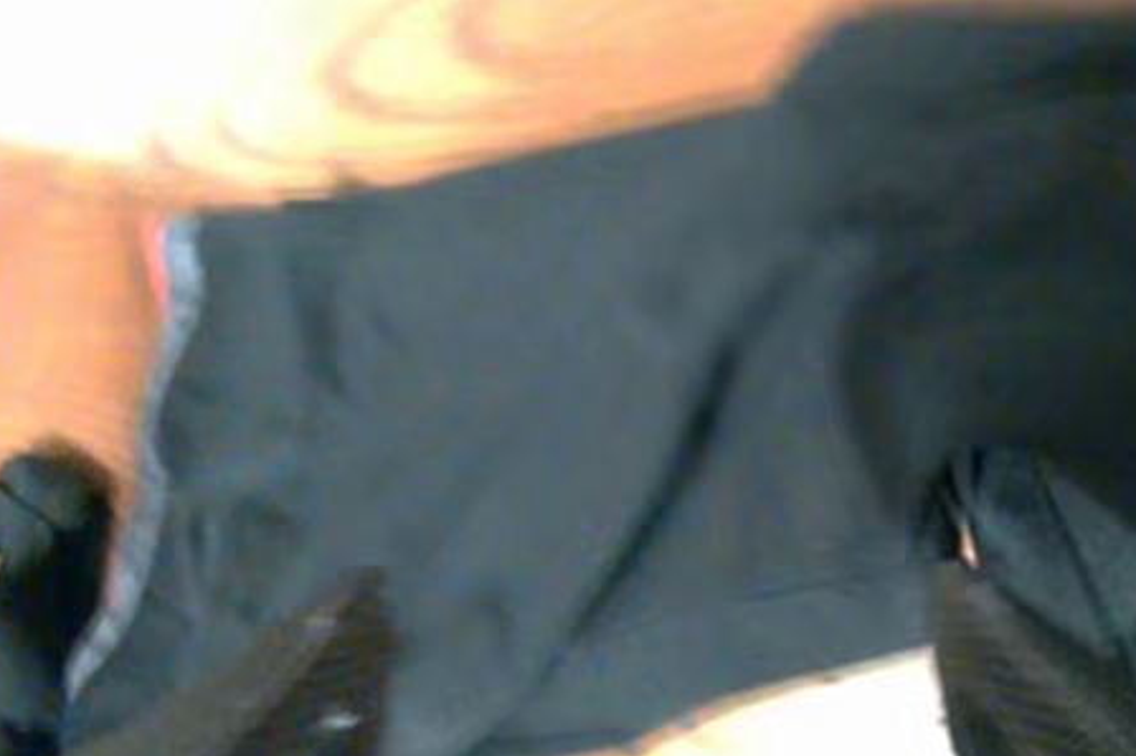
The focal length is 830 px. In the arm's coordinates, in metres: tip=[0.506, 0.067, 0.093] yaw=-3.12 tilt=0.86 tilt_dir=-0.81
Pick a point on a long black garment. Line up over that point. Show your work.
Long black garment: pixel (614, 381)
Spot straight below the gripper: (950, 559)
Gap right in the image ≈ -0.093 m
Gap up in the image ≈ 0.043 m
Image right, in the arm's axes = (cos(yaw), sin(yaw)) = (cos(-3.12), sin(-3.12)) = (-1.000, -0.022)
Image up, in the arm's axes = (-sin(yaw), cos(yaw)) = (0.022, -1.000)
Move = gap right × image right + gap up × image up = -0.093 × (-1.000, -0.022) + 0.043 × (0.022, -1.000) = (0.094, -0.041) m
Target = tip + move = (0.506, 0.067) + (0.094, -0.041) = (0.600, 0.026) m
Length of the move = √(0.094² + (-0.041)²) = 0.103 m
Lined up to begin with (within 0.02 m)? 0.103 ≥ 0.02, so no
